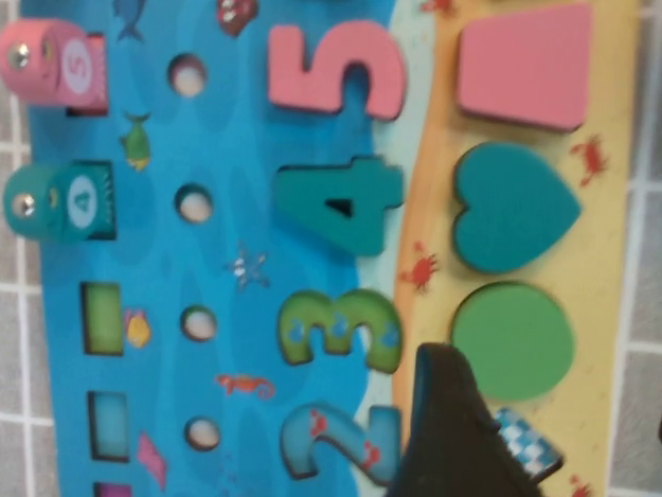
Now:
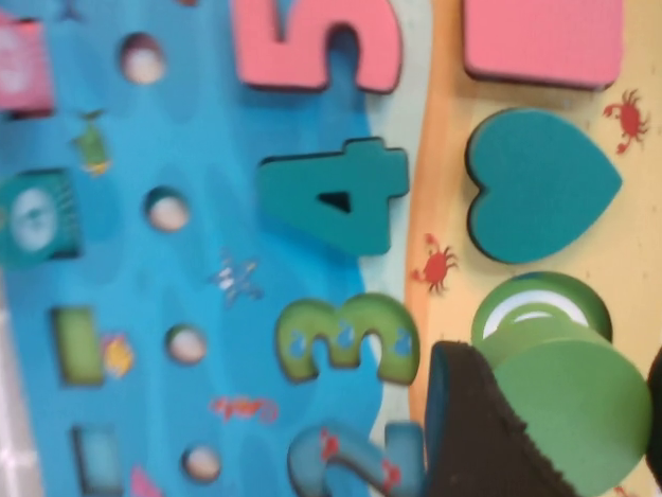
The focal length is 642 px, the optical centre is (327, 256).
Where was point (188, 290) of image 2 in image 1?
[205, 276]
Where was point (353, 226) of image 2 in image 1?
[353, 229]
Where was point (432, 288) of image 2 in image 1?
[418, 289]
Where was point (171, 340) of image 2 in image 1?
[185, 319]
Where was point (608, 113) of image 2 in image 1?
[574, 152]
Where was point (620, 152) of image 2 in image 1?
[583, 184]
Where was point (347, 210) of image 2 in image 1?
[349, 215]
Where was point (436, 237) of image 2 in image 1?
[424, 245]
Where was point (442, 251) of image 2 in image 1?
[428, 257]
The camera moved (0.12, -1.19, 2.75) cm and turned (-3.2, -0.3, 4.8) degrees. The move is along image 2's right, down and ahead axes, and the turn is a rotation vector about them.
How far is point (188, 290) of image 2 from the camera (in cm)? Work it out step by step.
In image 1: (205, 276)
Lens distortion: small
With the camera's turn undone = (205, 276) rotated by (3.2, 0.3, -4.8) degrees = (209, 250)
Disparity in y = 250 − 290 = -40 px
Pixels from centre = 250 − 256 = -6 px
Depth = (focal length × move down − pixels from centre × move ahead) ÷ disparity = (642 × (-1.19) − (-6) × 2.75) ÷ (-40) = (-763.98 − (-16.5)) ÷ (-40) = -747.48 ÷ (-40) = 18.7 cm
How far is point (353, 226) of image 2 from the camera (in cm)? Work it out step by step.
In image 1: (353, 229)
Lens distortion: small
With the camera's turn undone = (353, 229) rotated by (3.2, 0.3, -4.8) degrees = (353, 191)
Disparity in y = 191 − 226 = -35 px
Pixels from centre = 191 − 256 = -65 px
Depth = (focal length × move down − pixels from centre × move ahead) ÷ disparity = (642 × (-1.19) − (-65) × 2.75) ÷ (-35) = (-763.98 − (-178.75)) ÷ (-35) = -585.23 ÷ (-35) = 16.7 cm
